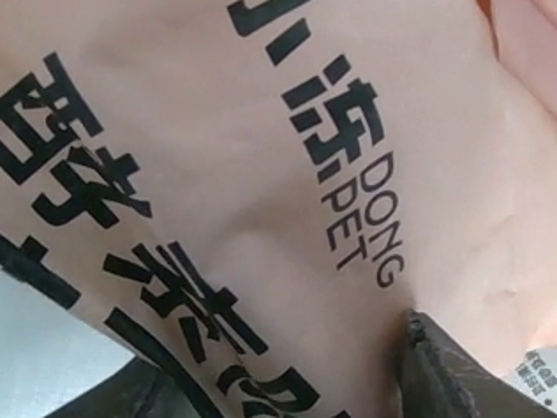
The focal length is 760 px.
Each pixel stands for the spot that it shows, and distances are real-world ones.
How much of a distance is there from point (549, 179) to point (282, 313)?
71 millimetres

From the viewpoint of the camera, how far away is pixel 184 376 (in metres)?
0.114

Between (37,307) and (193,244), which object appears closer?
(193,244)

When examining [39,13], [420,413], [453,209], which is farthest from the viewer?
[453,209]

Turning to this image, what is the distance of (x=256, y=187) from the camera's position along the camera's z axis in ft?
0.362

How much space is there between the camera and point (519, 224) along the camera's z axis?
15.4cm

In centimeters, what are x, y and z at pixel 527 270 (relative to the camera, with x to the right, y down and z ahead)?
(5.4, 1.3, 16.1)

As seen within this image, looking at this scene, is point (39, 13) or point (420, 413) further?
point (420, 413)

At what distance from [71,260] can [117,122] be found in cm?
2.1

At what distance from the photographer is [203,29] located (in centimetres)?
10.2

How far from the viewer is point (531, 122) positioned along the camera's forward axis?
5.72 inches

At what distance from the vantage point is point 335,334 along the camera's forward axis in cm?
12.3

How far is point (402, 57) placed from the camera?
0.120 meters

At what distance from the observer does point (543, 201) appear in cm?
15.5

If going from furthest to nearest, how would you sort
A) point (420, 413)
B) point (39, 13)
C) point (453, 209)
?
point (453, 209) → point (420, 413) → point (39, 13)

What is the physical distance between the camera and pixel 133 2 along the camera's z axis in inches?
3.81

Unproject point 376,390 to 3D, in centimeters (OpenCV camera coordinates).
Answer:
(1.7, 3.2, 13.0)

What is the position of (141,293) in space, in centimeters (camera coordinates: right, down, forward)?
(-2.0, 1.2, 11.0)

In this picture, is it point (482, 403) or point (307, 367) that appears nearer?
point (482, 403)

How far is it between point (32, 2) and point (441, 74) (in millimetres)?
65

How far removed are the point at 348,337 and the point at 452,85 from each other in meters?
0.046

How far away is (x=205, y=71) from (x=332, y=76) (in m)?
0.020

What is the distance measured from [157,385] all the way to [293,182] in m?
0.035
